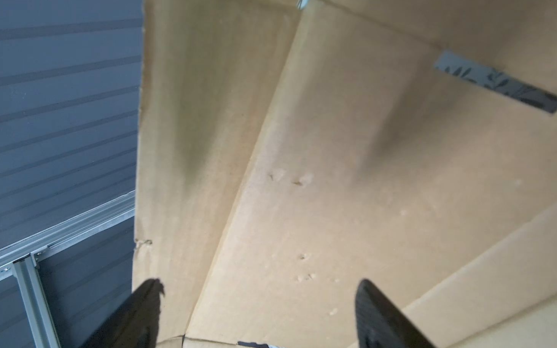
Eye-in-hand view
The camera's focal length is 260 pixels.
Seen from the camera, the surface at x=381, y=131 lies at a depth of 0.109m.
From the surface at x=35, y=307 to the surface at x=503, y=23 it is 0.768m.
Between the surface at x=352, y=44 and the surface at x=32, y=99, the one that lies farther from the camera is the surface at x=32, y=99.
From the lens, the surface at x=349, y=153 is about 0.116m away.
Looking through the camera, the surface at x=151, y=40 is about 0.076m away.
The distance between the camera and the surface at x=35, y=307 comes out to 0.507m.
